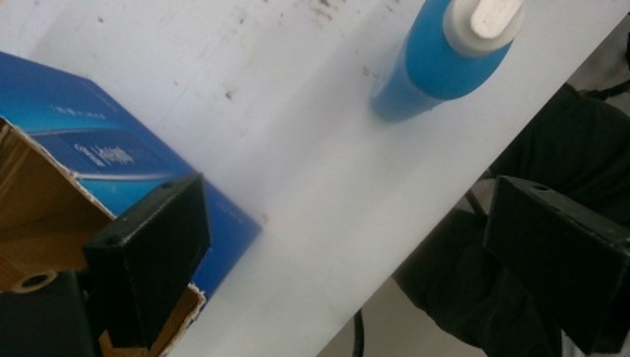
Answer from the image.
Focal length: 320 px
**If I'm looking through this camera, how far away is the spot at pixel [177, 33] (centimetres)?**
33.3 cm.

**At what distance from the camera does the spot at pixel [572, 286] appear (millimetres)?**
70 mm.

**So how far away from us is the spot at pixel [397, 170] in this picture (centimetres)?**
34.0 cm.

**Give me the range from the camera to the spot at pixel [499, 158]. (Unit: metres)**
0.518 m.

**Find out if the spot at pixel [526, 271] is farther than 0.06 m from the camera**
Yes.

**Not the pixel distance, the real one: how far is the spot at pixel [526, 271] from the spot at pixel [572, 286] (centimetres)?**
1.4 cm.

